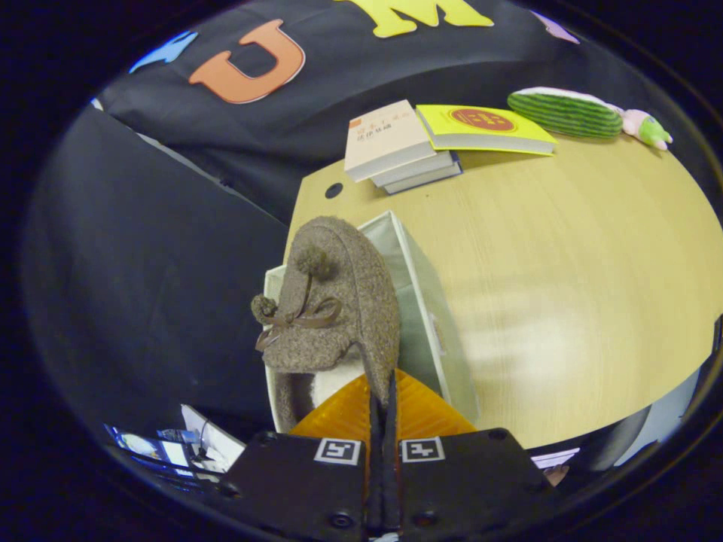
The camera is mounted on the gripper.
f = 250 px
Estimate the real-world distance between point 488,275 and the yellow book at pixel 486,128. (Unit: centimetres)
Around 32 cm.
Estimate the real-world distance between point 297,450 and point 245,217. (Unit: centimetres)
Around 98 cm.
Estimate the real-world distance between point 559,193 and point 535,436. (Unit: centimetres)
Around 46 cm.
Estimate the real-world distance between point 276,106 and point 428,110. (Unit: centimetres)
Around 46 cm.
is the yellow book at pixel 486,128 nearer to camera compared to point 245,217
Yes.
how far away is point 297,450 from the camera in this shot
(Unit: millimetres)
Its depth is about 61 mm.
